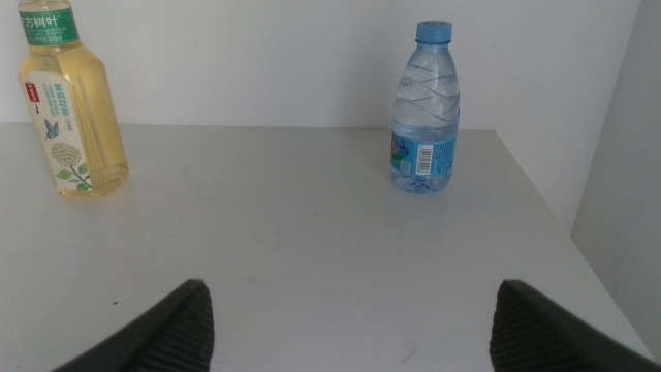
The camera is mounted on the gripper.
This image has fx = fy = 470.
What is the depth value of the spot at pixel (353, 87)? A rough figure will do. 62 centimetres
What is the depth value of the spot at pixel (93, 24)? A rough figure will do. 58 centimetres
What is the depth value of the spot at pixel (295, 282)? A rough figure will do. 37 centimetres
What is the depth value of the spot at pixel (605, 150)? A rough figure will do. 64 centimetres
What is the depth value of the spot at pixel (500, 56)? A rough figure will do. 60 centimetres
